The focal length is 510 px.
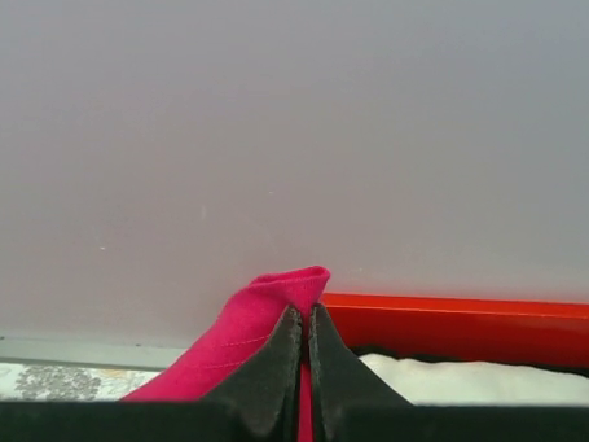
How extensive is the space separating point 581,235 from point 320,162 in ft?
0.59

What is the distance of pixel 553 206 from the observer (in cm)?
31.0

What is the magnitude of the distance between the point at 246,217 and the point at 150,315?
6.67 inches

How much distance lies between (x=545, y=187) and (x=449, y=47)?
113mm

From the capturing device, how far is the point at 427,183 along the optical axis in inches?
12.17

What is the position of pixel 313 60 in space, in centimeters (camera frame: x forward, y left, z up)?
(25.7, -1.0, 8.0)

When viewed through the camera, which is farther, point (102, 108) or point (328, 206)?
point (328, 206)

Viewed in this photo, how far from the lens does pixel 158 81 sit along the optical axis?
10.92 inches

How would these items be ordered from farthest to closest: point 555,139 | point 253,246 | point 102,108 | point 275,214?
point 253,246 → point 275,214 → point 102,108 → point 555,139

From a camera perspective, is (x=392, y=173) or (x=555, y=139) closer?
(x=555, y=139)

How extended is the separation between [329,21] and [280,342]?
17.9cm

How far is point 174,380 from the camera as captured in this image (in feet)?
0.51

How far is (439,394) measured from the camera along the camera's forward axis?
360mm

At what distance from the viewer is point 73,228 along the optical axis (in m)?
0.38

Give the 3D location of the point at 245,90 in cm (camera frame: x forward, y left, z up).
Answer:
(27.5, 2.6, 6.9)

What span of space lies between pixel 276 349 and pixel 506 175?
0.24m

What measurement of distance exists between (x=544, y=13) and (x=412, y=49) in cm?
5.9

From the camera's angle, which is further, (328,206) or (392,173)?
(328,206)

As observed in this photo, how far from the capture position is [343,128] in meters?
0.29

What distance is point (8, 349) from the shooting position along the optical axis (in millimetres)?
493

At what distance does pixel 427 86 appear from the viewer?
10.23 inches

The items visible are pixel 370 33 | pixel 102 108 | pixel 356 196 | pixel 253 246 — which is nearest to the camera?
pixel 370 33

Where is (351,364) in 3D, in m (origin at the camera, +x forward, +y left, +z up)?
(0.097, -0.011, -0.028)
